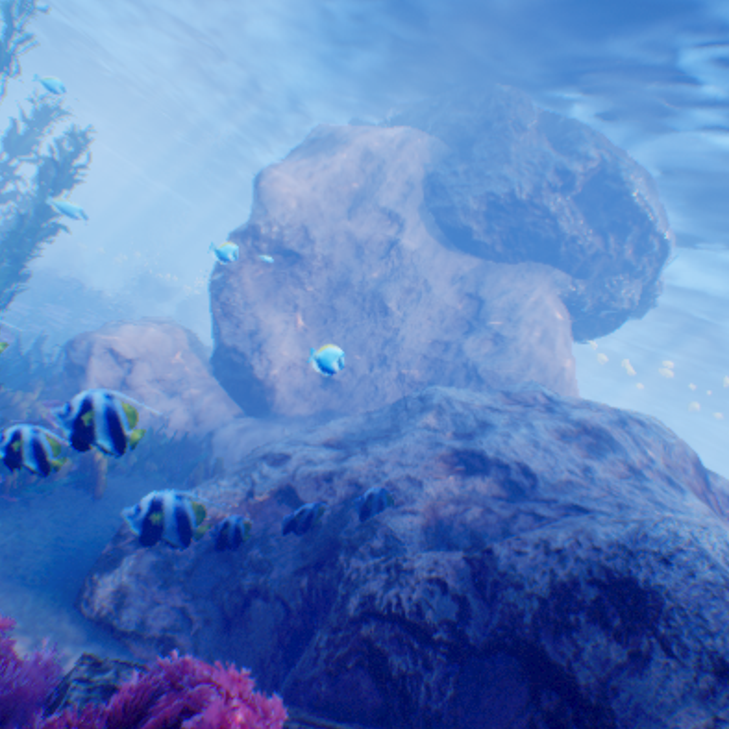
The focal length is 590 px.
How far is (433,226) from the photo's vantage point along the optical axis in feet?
48.3

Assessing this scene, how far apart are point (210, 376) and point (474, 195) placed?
745 centimetres

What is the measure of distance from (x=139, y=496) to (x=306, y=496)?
2869 millimetres

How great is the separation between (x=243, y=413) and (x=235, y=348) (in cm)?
131

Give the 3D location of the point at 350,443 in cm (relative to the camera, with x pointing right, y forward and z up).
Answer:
(-18, 919, -116)

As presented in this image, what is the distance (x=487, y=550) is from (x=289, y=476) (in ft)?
10.6

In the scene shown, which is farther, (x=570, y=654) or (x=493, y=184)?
(x=493, y=184)

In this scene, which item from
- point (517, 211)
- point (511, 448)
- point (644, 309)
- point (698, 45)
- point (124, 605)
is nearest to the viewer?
point (124, 605)

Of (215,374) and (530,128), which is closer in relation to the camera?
(215,374)

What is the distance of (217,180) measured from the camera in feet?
147

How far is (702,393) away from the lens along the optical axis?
3566cm

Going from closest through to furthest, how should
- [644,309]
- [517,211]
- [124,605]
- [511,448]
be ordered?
[124,605] < [511,448] < [517,211] < [644,309]

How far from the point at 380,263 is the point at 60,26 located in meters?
25.0

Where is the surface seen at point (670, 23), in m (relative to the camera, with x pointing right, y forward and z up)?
(5.85, 10.48, 6.53)

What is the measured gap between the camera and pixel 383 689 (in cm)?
474

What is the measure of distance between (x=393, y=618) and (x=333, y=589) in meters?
1.02

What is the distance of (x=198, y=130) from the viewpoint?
112 ft

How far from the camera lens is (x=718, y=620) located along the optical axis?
3.71 metres

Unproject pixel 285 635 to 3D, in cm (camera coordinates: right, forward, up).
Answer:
(-73, 596, -257)

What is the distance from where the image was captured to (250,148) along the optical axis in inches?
1277

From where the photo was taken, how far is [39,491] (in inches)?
321

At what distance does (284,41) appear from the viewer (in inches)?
737

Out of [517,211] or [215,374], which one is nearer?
[215,374]
